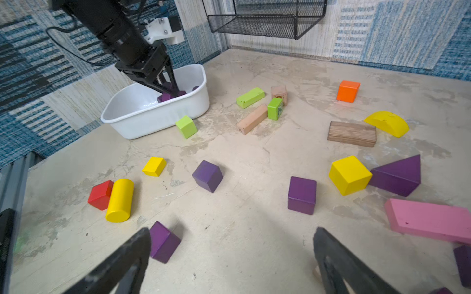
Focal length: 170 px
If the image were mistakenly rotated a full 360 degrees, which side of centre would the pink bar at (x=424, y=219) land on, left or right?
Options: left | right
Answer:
right
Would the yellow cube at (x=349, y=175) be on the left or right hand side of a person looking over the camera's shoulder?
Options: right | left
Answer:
right
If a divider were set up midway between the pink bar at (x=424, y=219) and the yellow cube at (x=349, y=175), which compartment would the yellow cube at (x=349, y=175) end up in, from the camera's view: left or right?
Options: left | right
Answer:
left
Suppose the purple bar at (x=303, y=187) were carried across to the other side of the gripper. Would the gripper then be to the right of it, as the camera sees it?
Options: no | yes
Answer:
yes
